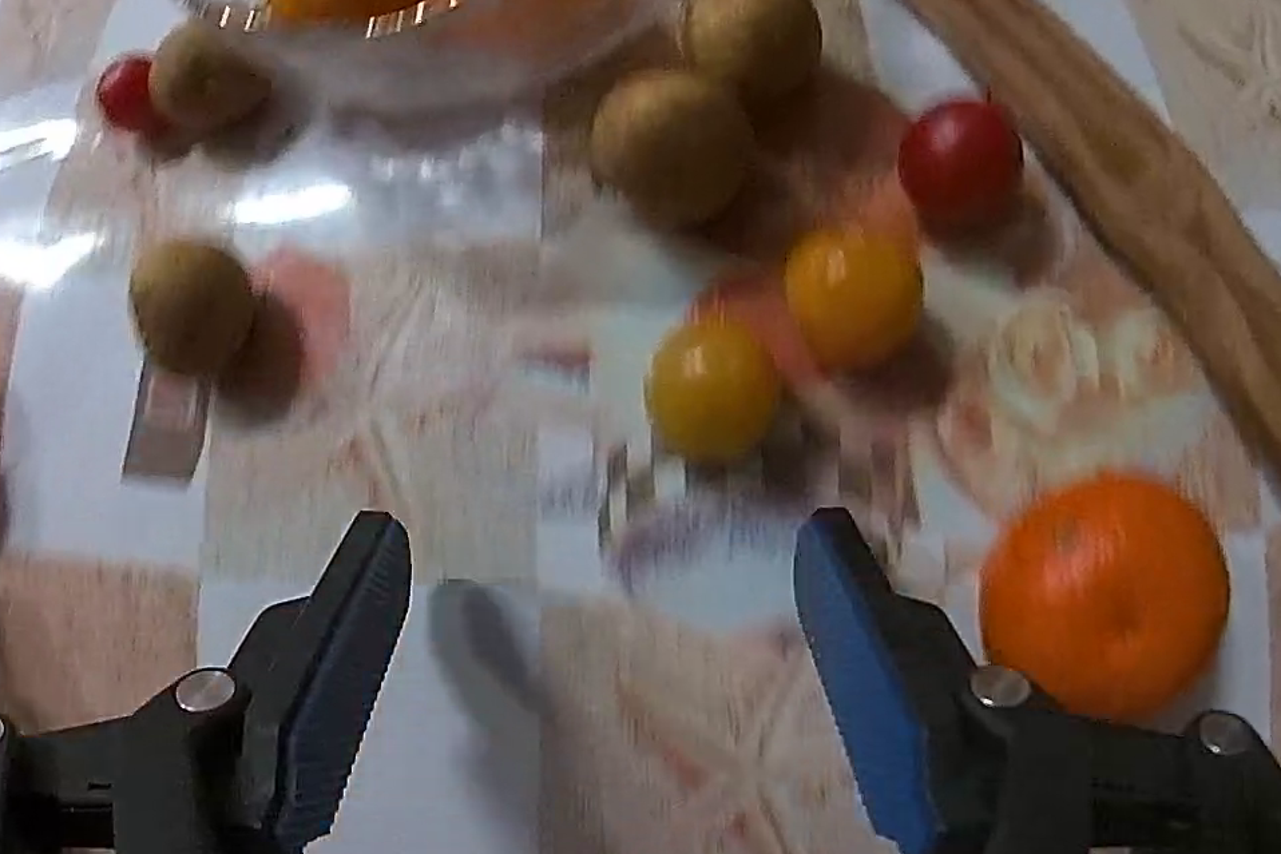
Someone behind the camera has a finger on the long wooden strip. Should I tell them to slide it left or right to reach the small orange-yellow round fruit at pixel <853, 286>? left
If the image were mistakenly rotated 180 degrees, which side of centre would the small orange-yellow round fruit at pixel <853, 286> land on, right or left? left
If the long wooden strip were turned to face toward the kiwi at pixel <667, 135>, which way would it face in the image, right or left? left
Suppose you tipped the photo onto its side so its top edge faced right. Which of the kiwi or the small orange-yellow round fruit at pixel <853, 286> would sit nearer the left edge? the small orange-yellow round fruit
